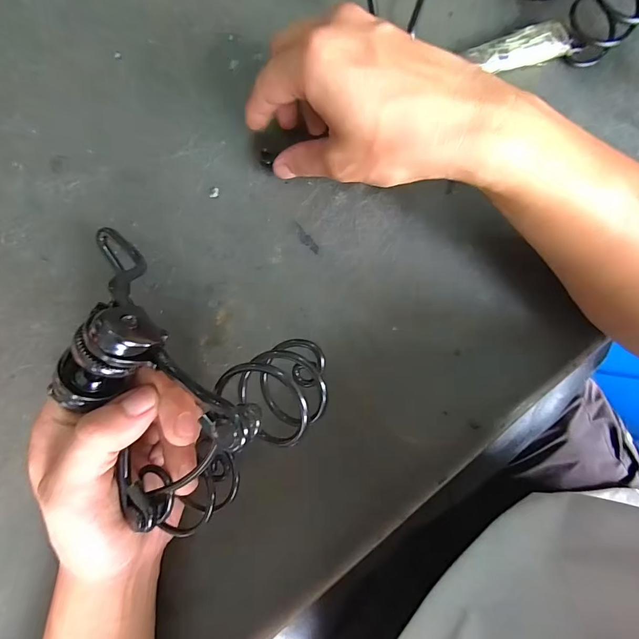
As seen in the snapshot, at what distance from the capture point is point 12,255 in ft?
0.832

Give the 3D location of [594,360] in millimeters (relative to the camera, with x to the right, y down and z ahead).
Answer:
(277, 41, 359)

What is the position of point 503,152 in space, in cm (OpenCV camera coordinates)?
(9.0, -8.2, 17.5)

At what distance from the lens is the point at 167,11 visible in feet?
0.860

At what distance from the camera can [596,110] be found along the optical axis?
0.278 metres

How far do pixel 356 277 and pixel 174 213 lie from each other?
0.461ft

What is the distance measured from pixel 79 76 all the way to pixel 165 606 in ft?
1.263

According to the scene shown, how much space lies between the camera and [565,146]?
7.11 inches

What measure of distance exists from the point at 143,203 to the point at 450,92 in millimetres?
211

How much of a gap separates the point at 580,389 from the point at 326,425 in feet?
0.898

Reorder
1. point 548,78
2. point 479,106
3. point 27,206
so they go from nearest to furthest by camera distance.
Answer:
point 479,106 → point 27,206 → point 548,78

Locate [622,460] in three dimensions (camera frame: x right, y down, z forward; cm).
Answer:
(33.0, 15.3, 38.9)

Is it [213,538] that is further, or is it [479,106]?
[213,538]

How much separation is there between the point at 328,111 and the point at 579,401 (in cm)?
36.1

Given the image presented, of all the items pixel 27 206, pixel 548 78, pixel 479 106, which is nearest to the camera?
pixel 479 106

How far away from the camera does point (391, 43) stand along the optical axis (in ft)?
0.576

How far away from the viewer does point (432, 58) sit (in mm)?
178

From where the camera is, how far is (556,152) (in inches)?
7.04

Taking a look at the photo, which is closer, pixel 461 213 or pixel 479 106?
pixel 479 106

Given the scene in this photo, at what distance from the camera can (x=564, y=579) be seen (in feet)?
0.967

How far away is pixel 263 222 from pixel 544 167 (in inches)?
6.96

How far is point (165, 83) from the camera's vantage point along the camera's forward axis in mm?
264

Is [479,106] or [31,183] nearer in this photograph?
[479,106]
